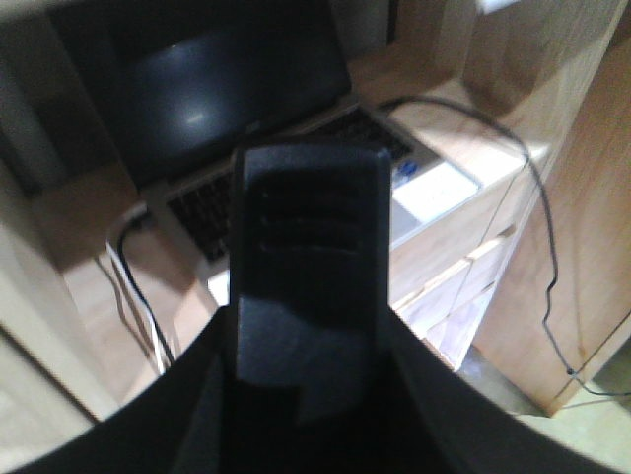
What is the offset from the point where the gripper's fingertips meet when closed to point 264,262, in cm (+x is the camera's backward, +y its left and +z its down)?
(2.7, 0.8, -2.1)

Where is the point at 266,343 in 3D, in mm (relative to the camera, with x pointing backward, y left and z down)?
(-81, 6, 21)

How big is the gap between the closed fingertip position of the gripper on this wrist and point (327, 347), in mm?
41

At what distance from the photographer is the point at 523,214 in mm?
660

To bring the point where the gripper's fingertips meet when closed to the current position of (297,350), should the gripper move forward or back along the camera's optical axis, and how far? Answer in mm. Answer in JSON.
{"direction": "back", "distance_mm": 40}

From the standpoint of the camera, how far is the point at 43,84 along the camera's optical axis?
541 millimetres

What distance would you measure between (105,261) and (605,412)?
3.903ft

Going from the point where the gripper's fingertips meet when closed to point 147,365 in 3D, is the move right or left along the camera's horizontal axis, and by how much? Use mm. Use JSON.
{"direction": "left", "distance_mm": 128}

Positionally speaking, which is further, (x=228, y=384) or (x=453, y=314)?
(x=453, y=314)

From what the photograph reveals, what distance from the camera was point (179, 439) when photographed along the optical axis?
0.063 metres

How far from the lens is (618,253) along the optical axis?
71.0 centimetres

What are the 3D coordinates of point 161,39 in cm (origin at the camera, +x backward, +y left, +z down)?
(-48.1, 14.0, -17.5)

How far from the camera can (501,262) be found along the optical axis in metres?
0.743

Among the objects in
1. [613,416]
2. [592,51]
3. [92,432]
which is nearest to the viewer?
[92,432]

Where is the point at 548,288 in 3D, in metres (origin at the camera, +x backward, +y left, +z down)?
(-0.855, -0.432, 0.127)

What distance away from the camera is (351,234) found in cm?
9.0

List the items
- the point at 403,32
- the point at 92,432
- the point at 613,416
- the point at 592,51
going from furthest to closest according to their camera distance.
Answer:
the point at 613,416 → the point at 403,32 → the point at 592,51 → the point at 92,432

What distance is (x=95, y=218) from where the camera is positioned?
0.512 meters

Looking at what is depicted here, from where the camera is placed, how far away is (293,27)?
54.7cm

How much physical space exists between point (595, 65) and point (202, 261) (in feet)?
1.436

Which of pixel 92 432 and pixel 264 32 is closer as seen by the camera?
pixel 92 432

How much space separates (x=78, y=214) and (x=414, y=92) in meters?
0.432

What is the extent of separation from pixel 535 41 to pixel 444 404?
55.8 centimetres

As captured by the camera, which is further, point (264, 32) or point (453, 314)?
point (453, 314)

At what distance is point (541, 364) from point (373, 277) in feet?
3.638

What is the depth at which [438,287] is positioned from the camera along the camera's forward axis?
630mm

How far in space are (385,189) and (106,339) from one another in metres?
0.386
